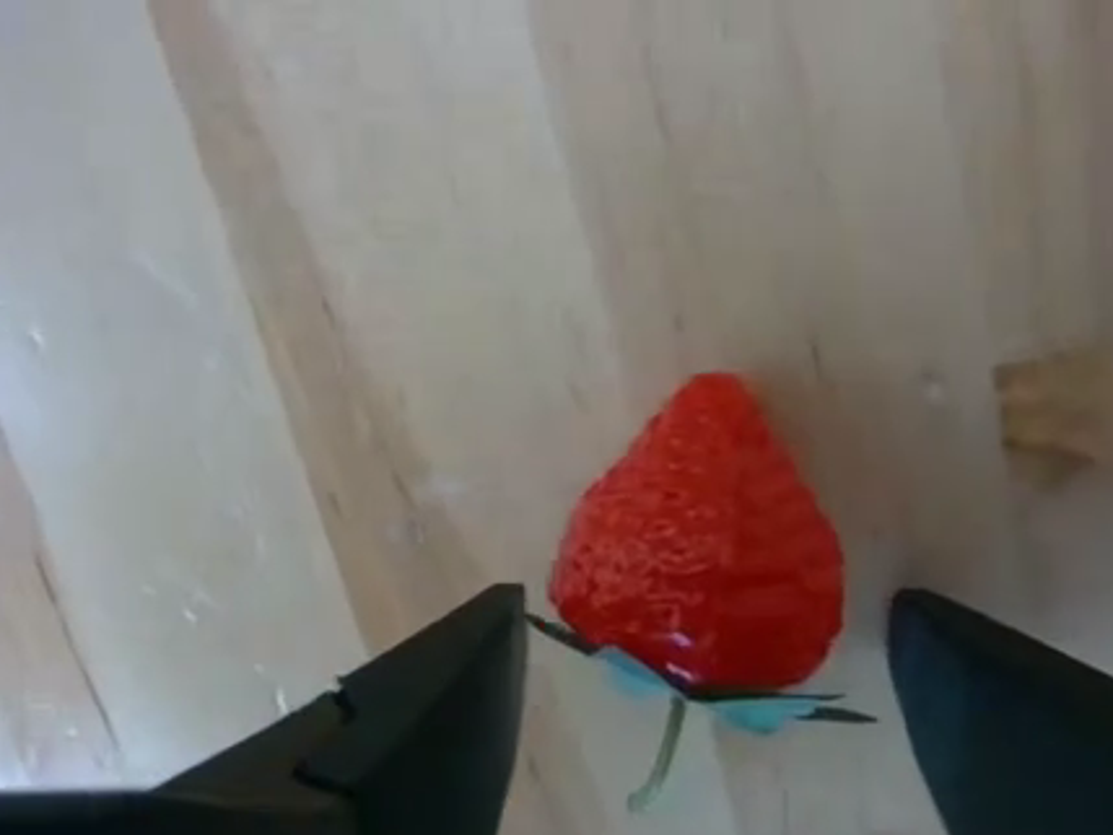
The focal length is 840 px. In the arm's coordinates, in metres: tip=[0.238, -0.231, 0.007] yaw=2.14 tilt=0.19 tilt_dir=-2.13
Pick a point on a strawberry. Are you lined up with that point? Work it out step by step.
Strawberry: pixel (694, 587)
Going straight down, the gripper lands at: (713, 619)
Gap right in the picture ≈ -0.002 m
Gap up in the picture ≈ 0.010 m
Picture right, in the arm's axes = (cos(yaw), sin(yaw)) = (cos(2.14), sin(2.14)) = (-0.539, 0.842)
Picture up, in the arm's axes = (-sin(yaw), cos(yaw)) = (-0.842, -0.539)
Move = gap right · picture right + gap up · picture up = -0.002 · (-0.539, 0.842) + 0.010 · (-0.842, -0.539) = (-0.007, -0.007) m
Goal = tip + move = (0.238, -0.231) + (-0.007, -0.007) = (0.231, -0.238) m
Distance to move = √((-0.007)² + (-0.007)²) = 0.010 m
Lined up (within 0.02 m)? 0.010 < 0.02, so yes
